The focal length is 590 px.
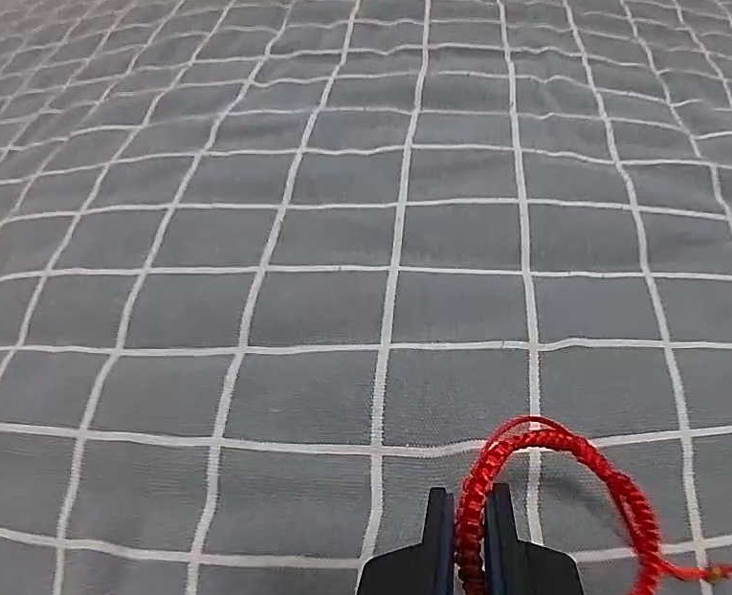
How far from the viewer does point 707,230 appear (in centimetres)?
22.8

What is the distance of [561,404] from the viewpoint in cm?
17.6

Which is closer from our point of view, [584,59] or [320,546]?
[320,546]

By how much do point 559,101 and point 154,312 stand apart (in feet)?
0.744

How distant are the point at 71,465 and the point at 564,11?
40.0cm

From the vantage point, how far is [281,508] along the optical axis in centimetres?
16.1

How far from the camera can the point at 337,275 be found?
0.717 ft

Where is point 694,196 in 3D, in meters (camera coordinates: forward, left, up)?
(0.243, -0.151, 0.052)

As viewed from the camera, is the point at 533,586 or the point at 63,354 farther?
the point at 63,354

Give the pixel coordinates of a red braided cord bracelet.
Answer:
(547, 477)

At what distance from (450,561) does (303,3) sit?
0.397m

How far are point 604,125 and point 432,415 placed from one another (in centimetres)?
19.2

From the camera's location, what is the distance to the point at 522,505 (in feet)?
0.509

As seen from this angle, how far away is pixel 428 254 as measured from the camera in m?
0.223

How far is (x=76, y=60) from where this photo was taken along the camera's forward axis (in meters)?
0.379

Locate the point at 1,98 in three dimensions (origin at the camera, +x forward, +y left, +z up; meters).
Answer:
(0.363, 0.279, 0.155)

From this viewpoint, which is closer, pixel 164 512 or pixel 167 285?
pixel 164 512

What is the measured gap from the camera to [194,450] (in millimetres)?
175
